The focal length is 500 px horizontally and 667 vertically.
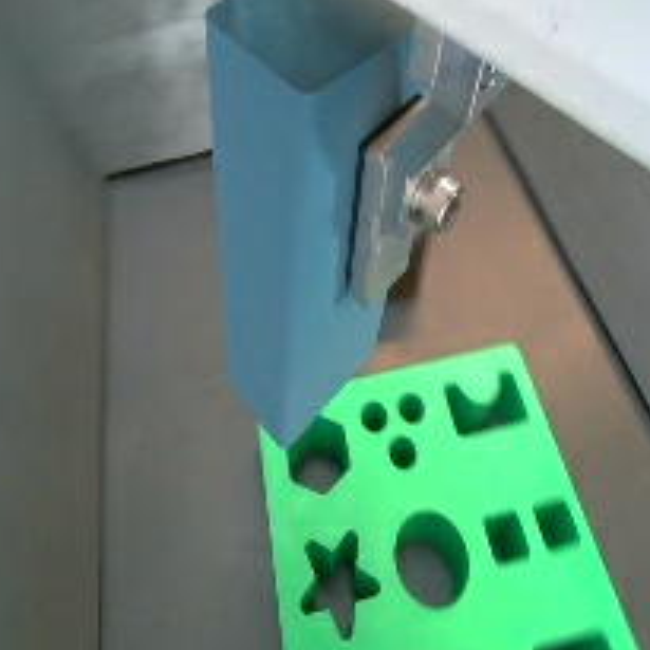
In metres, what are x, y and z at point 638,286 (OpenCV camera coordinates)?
(0.303, -0.028, 0.496)

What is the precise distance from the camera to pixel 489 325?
513 millimetres

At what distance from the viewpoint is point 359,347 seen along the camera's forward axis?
178 millimetres

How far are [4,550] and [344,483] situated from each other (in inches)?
9.78

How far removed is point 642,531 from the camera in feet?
1.38

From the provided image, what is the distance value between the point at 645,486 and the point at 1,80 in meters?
0.70

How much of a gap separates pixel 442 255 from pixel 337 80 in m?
0.47

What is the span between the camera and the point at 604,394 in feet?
1.57

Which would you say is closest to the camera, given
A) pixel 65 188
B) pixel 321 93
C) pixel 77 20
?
pixel 321 93

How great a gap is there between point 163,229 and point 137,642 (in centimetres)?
33.2

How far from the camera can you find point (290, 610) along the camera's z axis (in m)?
0.34

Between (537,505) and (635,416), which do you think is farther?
(635,416)

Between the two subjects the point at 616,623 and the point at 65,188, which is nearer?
the point at 616,623

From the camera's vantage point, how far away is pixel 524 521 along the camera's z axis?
0.37 meters

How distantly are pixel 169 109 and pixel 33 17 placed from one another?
0.17 m

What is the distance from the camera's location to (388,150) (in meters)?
0.12

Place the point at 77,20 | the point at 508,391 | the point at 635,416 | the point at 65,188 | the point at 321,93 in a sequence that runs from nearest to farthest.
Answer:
the point at 321,93
the point at 508,391
the point at 635,416
the point at 65,188
the point at 77,20

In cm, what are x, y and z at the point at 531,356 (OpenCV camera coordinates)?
(20.0, 2.3, 49.5)

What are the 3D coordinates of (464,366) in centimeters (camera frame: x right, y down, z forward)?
(11.9, 2.6, 43.2)

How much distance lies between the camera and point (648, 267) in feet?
1.62

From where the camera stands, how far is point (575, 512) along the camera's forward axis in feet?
1.23

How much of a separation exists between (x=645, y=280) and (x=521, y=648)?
30.7 centimetres

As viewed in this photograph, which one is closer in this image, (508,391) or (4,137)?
(508,391)
